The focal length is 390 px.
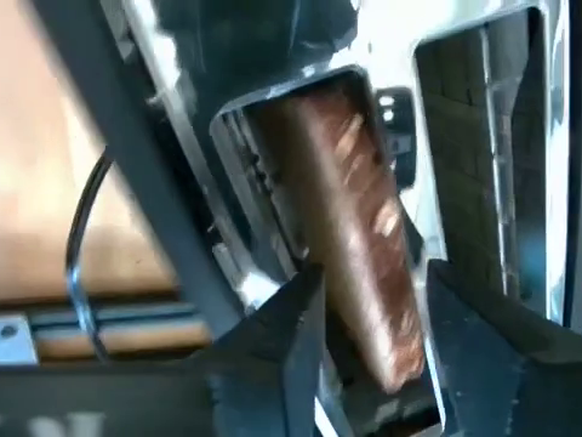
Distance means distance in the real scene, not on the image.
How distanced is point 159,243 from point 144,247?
197 millimetres

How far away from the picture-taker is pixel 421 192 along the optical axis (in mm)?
100

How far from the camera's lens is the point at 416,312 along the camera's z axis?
11.4 cm

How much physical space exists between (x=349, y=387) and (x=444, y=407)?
0.142 ft

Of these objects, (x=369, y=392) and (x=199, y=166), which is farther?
(x=369, y=392)

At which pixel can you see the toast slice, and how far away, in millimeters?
(358,219), 97 millimeters

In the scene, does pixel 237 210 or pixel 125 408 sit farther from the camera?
pixel 237 210

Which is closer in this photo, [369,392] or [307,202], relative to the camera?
[307,202]

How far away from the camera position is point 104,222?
27.7 centimetres

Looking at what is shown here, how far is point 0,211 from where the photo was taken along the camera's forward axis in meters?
0.26

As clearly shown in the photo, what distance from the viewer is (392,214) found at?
100 mm

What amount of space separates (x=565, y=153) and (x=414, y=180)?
49 millimetres

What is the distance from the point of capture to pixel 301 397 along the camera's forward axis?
7.1 cm

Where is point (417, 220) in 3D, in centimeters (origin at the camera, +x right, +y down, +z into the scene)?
(3.4, 0.0, 10.3)

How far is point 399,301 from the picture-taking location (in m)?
0.11

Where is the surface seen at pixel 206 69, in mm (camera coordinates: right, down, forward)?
(-17, -31, 83)

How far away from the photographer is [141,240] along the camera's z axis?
11.29 inches

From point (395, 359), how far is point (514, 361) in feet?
0.21
